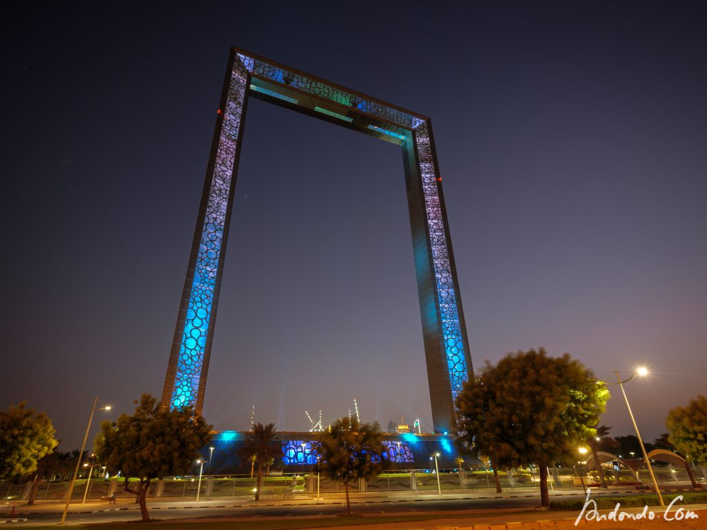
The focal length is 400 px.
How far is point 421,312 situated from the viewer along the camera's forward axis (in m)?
63.5

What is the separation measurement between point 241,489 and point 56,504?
15855 millimetres

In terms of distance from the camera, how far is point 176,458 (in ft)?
74.7

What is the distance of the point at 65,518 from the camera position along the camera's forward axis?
23.2 meters

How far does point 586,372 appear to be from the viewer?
24575 mm

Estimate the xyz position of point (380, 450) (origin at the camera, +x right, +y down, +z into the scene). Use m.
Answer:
(1.66, 11.45, 24.85)

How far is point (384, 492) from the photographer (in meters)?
39.5

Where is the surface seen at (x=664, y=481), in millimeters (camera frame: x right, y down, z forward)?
(35804, 24875, 46094)

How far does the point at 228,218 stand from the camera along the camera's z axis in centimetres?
5379

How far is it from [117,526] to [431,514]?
50.0 ft

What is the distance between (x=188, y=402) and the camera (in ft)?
141

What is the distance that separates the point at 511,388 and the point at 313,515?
44.7 ft

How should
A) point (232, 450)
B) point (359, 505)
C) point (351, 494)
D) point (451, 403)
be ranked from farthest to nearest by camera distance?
point (451, 403)
point (232, 450)
point (351, 494)
point (359, 505)

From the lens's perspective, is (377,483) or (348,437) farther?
(377,483)

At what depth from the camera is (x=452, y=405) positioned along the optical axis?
55299 mm

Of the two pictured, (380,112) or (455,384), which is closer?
(455,384)

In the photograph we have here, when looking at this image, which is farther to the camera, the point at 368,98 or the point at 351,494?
the point at 368,98

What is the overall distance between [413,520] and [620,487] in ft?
114

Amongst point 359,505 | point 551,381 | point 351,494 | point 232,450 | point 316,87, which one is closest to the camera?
point 551,381

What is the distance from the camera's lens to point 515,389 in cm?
2319

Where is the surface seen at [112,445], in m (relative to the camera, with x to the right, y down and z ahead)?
(-13.78, 10.31, 23.00)

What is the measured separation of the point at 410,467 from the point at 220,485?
78.3ft

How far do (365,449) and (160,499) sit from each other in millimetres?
22879
